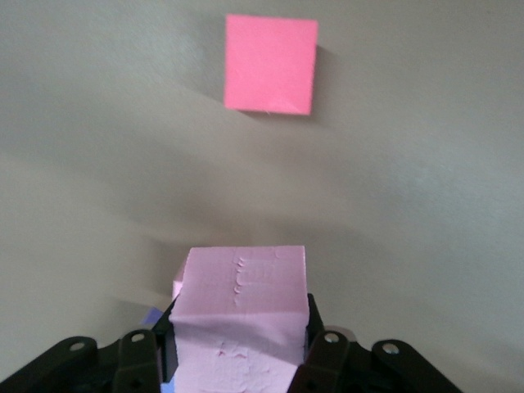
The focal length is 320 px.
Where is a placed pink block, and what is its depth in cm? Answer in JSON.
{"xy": [270, 51], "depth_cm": 20.9}
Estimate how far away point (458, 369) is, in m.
0.356
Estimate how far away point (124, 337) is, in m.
0.115
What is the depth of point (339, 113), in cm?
27.7
